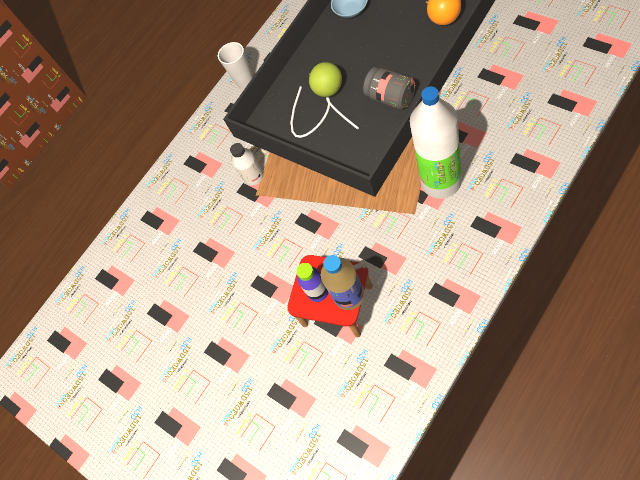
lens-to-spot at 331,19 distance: 1.73 m.
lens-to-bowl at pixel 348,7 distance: 1.73 m.
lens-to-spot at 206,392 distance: 1.39 m.
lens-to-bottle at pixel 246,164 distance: 1.50 m.
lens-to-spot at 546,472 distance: 1.75 m.
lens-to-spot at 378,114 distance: 1.58 m.
